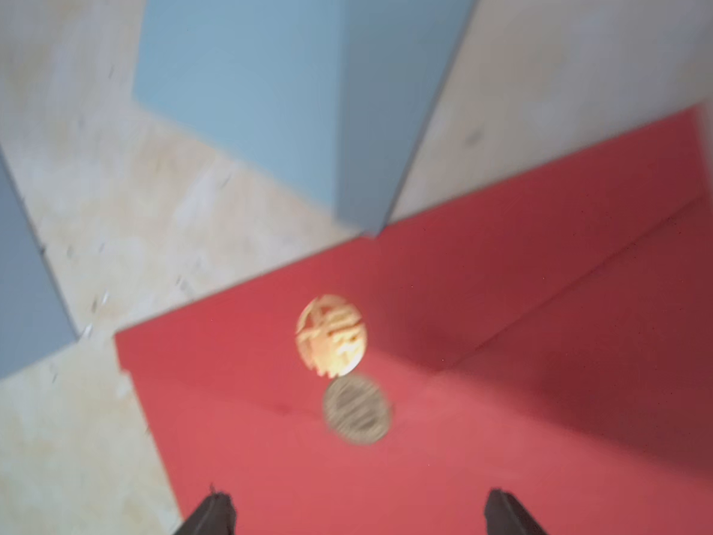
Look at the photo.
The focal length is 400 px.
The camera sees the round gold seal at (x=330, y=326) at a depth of 14 centimetres.
